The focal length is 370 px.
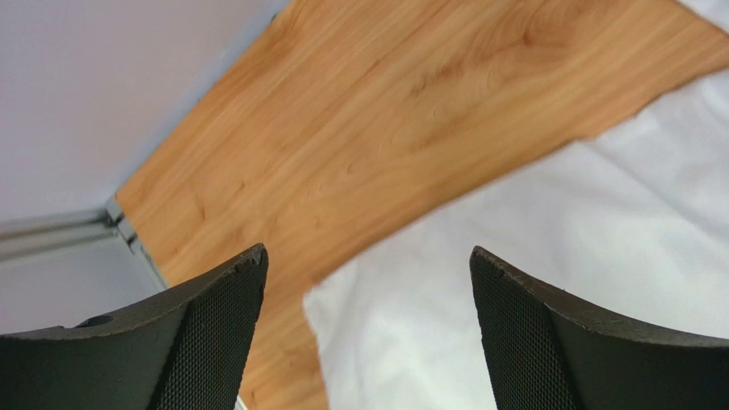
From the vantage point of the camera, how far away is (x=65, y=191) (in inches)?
15.05

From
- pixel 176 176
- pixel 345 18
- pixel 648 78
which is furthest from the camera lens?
pixel 176 176

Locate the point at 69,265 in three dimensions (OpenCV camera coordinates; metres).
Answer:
(-0.343, 0.065, 0.418)

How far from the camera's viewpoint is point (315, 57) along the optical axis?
316mm

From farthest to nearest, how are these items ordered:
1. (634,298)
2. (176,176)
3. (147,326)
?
(176,176), (634,298), (147,326)

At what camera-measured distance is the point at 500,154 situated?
0.278 meters

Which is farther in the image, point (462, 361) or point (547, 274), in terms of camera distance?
point (462, 361)

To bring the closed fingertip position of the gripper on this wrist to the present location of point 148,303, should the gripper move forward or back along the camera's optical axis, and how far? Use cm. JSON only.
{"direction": "back", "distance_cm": 6.2}

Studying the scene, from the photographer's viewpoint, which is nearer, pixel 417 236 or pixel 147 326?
pixel 147 326

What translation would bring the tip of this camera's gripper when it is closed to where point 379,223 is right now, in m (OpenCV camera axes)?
(0.009, -0.006, 0.169)

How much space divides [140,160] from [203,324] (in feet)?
1.252

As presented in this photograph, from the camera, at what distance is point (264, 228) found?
14.07 inches

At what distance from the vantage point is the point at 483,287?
0.428 feet

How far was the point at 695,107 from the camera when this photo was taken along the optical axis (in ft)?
0.771

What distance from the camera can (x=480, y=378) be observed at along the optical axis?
0.305m

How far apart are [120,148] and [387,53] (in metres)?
0.286

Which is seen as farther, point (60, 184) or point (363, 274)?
point (60, 184)

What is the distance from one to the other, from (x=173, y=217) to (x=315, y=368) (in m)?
0.218

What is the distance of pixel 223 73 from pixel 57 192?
0.214m

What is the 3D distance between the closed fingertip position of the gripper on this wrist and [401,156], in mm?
168

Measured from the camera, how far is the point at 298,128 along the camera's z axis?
0.330m

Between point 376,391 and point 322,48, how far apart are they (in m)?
0.311

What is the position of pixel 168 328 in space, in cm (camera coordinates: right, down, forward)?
(-4.2, 2.5, 7.6)

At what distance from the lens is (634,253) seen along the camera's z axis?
257mm

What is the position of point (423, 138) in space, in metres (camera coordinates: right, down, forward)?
(0.043, -0.056, 0.295)

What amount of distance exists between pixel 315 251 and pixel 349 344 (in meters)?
0.093

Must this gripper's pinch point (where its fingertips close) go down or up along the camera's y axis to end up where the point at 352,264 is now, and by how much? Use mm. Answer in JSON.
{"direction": "down", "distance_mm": 31}
